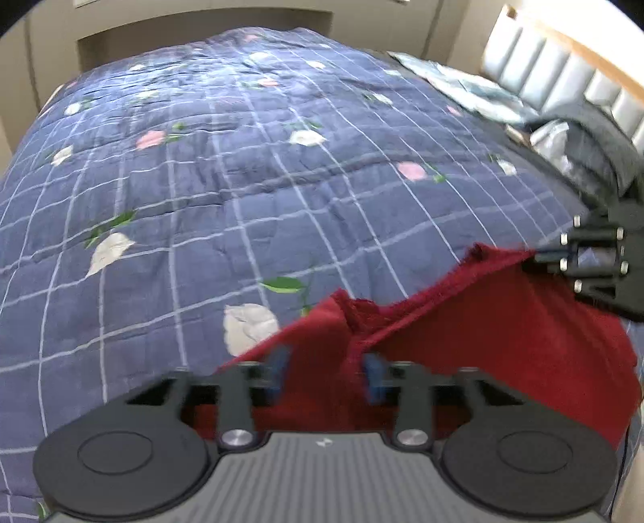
[request] depth of the spot at (376, 85) relative to the spot at (226, 325), how much more
Give it in inches. Round it.
[reply] 14 inches
[request] Okay, how far behind the spot at (175, 165) does the spot at (462, 92) sit in inches? Round it.
[reply] 20 inches
[request] Of the two, the spot at (308, 248) and the spot at (288, 167), which is closest to the camera?
[reply] the spot at (308, 248)
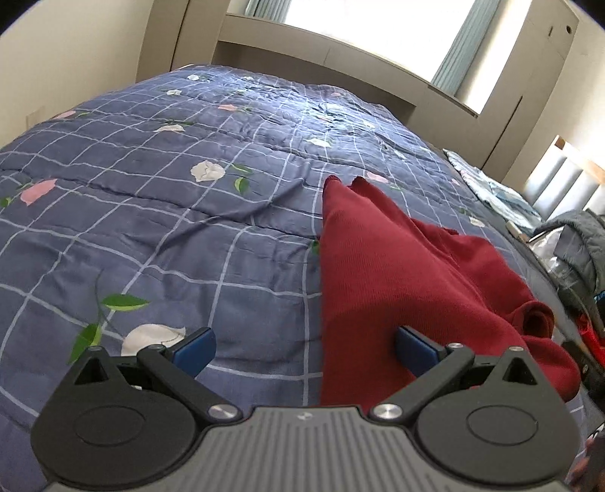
[request] Okay, how far behind the spot at (82, 268) does the spot at (382, 134) sit in inches? Round it.
[reply] 24 inches
[request] Of the two, the spot at (247, 297) and the spot at (276, 44), which is closest to the camera?
[reply] the spot at (247, 297)
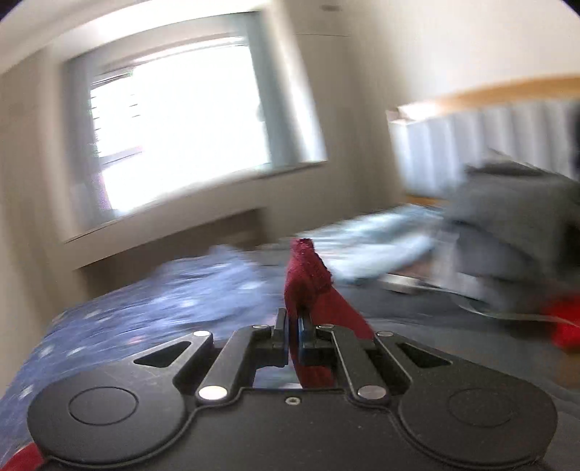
[request] Okay, how far behind the spot at (425, 361) does the spot at (172, 324) sit in inches? Round it.
[reply] 21 inches
[request] Of the two, the spot at (414, 371) and the spot at (136, 313), which is closest to the camera?
[reply] the spot at (414, 371)
